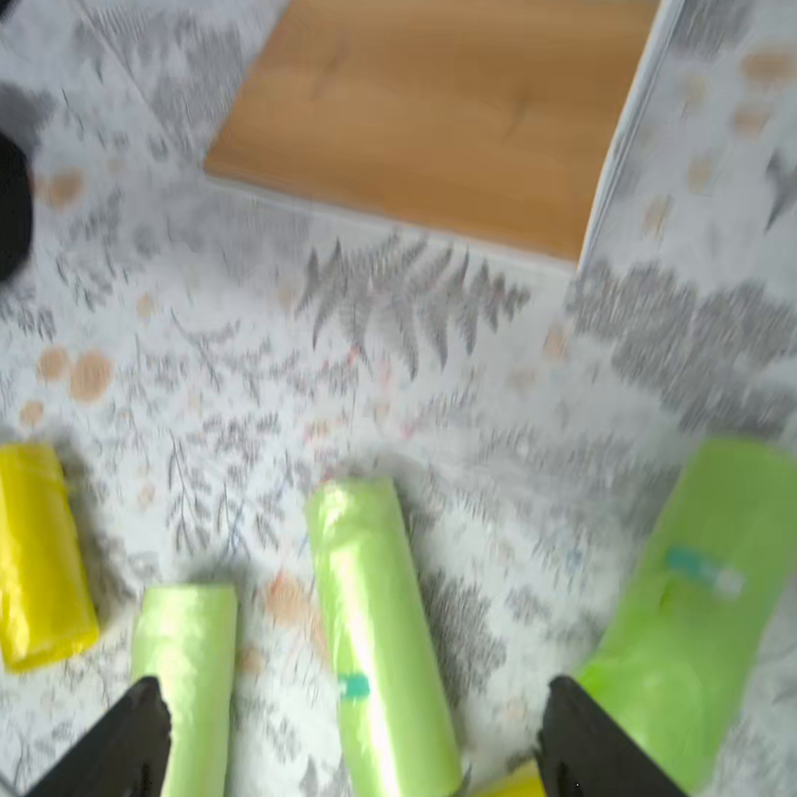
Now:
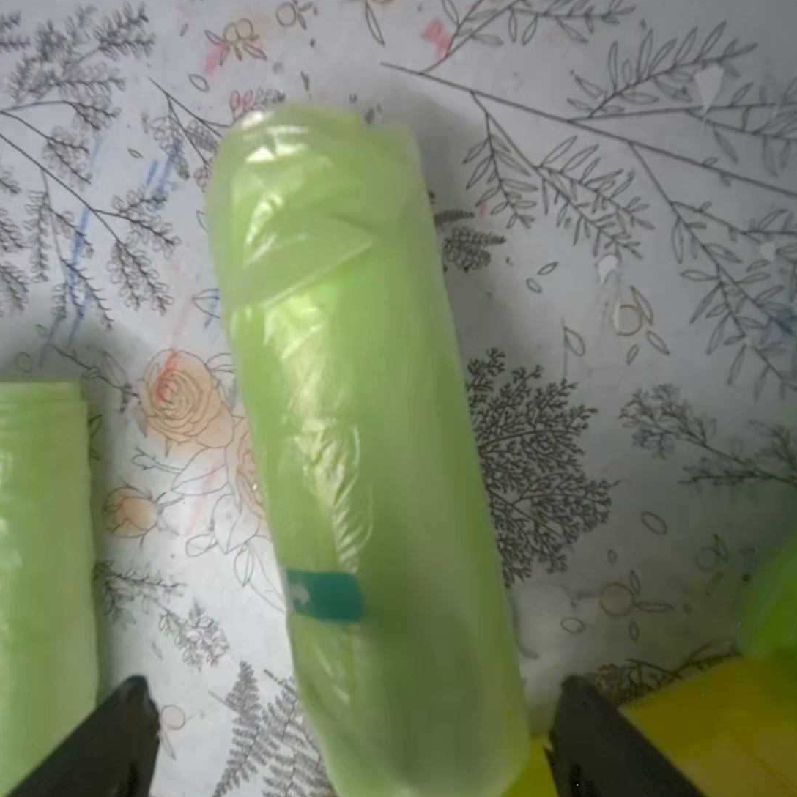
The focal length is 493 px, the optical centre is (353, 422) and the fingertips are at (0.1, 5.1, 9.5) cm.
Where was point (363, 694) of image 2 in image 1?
[374, 745]
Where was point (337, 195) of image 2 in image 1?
[357, 514]
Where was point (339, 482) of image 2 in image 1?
[360, 631]
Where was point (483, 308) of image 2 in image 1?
[433, 549]
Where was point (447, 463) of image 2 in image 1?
[411, 628]
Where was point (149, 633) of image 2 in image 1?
[256, 738]
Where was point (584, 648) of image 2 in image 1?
[501, 742]
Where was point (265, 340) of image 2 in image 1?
[331, 568]
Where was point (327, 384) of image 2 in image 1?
[355, 587]
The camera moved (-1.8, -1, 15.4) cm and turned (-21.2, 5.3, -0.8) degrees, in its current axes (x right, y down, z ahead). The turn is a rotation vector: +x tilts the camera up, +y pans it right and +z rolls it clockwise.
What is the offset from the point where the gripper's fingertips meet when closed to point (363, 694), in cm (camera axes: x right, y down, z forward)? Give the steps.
Match in image 1: (374, 745)
Lens distortion: small, but non-square pixels can throw off triangulation
Depth ≈ 10.6 cm
Right of the camera ≈ 0.2 cm
Down from the camera ≈ 5.5 cm
Offset = (right, down, depth) - fingertips = (0.2, 5.5, 10.6) - (0.1, 5.1, 9.5) = (0.1, 0.4, 1.1) cm
Between the fingers? maybe
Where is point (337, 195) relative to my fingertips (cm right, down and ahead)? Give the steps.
Match in image 1: (357, 514)
Lens distortion: small, but non-square pixels can throw off triangulation
Depth ≈ 9.4 cm
Right of the camera ≈ -0.3 cm
Down from the camera ≈ -4.1 cm
Offset = (right, down, depth) - fingertips = (-0.3, -4.1, 9.4) - (0.1, 5.1, 9.5) = (-0.4, -9.2, -0.1) cm
Between the fingers? no
